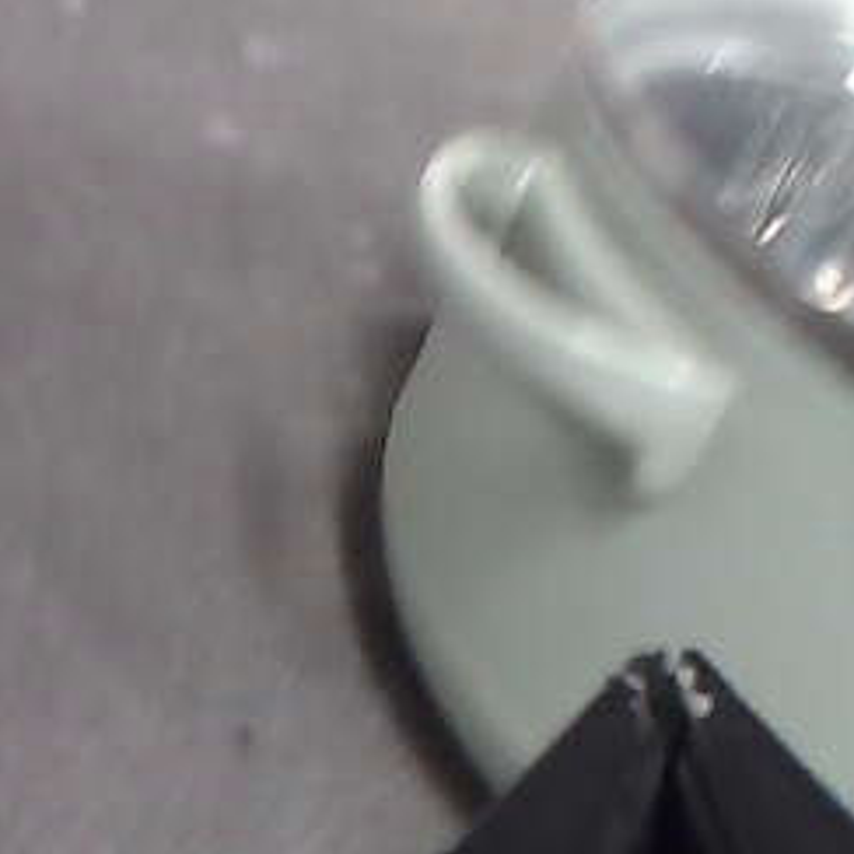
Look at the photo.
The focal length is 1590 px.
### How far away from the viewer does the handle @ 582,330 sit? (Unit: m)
Its depth is about 0.250 metres.

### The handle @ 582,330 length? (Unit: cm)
I'd guess 7.1 centimetres.

